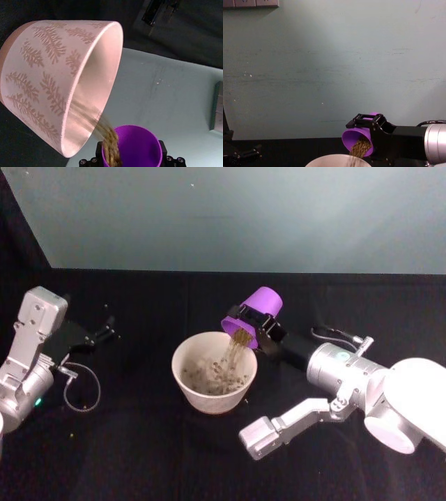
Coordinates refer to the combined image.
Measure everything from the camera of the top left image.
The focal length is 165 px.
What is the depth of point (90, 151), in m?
0.716
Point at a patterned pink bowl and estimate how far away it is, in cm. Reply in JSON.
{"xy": [48, 82], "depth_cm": 10.8}
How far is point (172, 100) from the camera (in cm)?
82.4
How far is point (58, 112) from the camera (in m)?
0.105
